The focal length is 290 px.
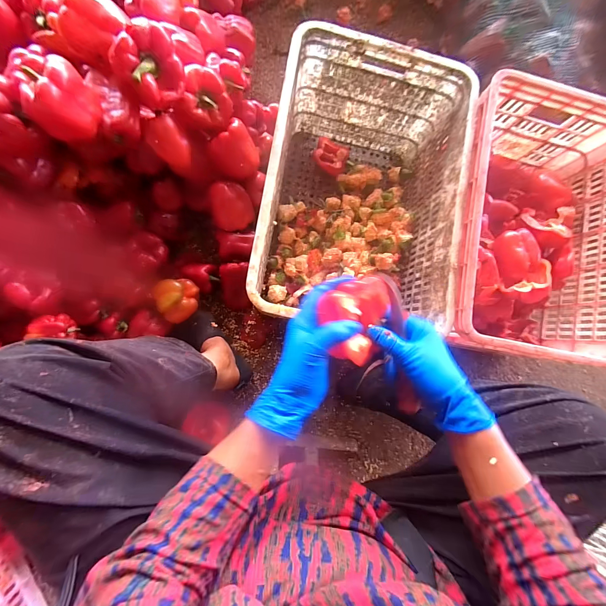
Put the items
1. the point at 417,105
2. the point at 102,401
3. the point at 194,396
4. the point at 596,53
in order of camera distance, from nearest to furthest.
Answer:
1. the point at 102,401
2. the point at 194,396
3. the point at 417,105
4. the point at 596,53

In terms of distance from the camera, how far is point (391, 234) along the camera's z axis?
2.256 feet

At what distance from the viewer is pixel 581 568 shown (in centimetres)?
24.8

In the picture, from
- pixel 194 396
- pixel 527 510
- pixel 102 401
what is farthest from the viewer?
pixel 194 396

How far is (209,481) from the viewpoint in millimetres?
274

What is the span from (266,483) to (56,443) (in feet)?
0.77

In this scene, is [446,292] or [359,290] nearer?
[359,290]

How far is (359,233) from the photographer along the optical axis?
0.71 metres

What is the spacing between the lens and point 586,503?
1.052 feet

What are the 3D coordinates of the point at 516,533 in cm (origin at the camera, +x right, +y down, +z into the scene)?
(19.9, 21.5, 27.1)

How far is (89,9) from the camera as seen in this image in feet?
1.47

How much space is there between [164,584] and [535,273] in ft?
2.50

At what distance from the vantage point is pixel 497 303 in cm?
64.5

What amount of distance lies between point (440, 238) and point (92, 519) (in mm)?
625

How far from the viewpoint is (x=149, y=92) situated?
18.41 inches

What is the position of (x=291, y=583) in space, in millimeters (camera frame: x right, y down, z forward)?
(-11, 262, 272)

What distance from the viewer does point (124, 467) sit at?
0.30 m

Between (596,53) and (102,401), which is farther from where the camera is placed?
(596,53)

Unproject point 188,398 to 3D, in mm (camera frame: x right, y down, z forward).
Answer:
(-188, 158, 480)

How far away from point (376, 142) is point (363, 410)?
703 millimetres

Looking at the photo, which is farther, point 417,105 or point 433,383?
point 417,105

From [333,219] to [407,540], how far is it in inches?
23.74

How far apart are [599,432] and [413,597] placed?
0.28 metres
